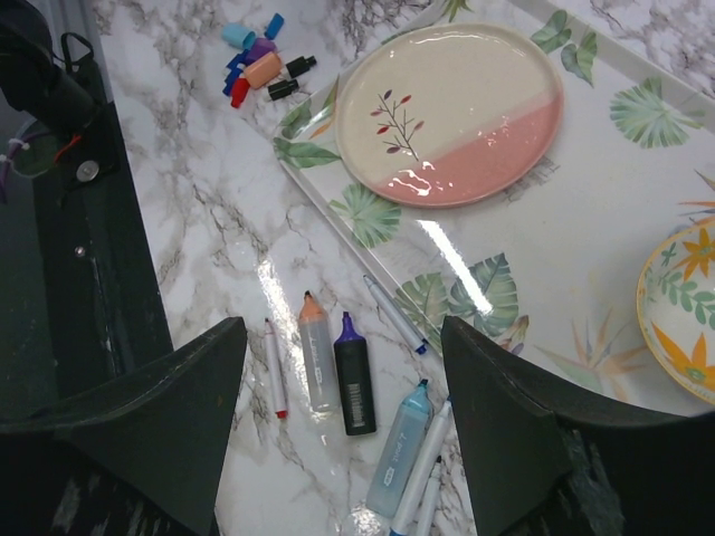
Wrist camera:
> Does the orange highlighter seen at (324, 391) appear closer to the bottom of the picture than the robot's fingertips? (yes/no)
Yes.
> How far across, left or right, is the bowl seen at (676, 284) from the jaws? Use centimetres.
Right: 23.5 centimetres.
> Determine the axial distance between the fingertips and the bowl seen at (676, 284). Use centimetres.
Around 11.1 centimetres.
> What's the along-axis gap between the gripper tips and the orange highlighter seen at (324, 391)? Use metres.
Around 0.071 metres.
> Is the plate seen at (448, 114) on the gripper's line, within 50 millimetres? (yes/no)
No.
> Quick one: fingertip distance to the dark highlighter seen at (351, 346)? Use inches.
Around 8.3 inches.
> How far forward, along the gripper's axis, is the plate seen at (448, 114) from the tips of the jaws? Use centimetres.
Around 29.5 centimetres.
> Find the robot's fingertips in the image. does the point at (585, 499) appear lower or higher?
Lower.
